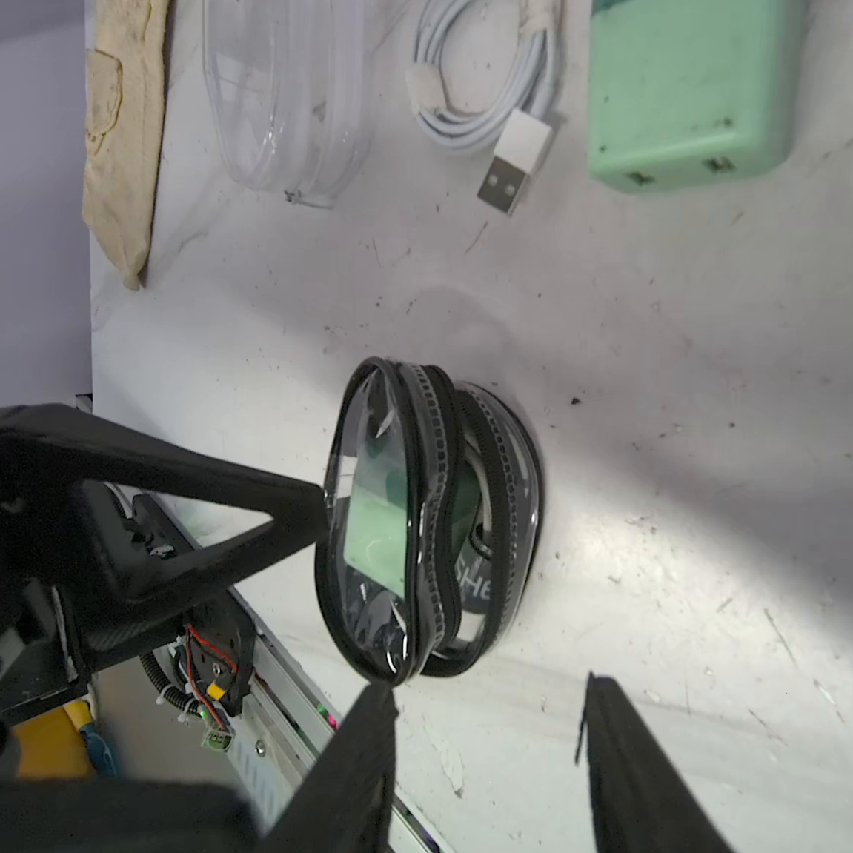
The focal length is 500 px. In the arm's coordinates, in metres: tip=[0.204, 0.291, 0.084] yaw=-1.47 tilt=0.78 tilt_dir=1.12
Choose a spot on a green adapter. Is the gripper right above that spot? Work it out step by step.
Green adapter: at (694, 65)
Where the gripper would land: (639, 591)
Error right in the picture ~ 0.021 m
Error up in the picture ~ 0.117 m
Picture right, in the arm's axes = (cos(yaw), sin(yaw)) = (cos(-1.47), sin(-1.47)) = (0.101, -0.995)
Picture up, in the arm's axes = (-sin(yaw), cos(yaw)) = (0.995, 0.101)
Move = error right * picture right + error up * picture up = 0.021 * (0.101, -0.995) + 0.117 * (0.995, 0.101) = (0.119, -0.009) m
Goal = tip + move = (0.204, 0.291) + (0.119, -0.009) = (0.323, 0.282) m
Length of the move = sqrt(0.119**2 + (-0.009)**2) = 0.119 m
Lined up (within 0.02 m)? 0.119 >= 0.02, so no
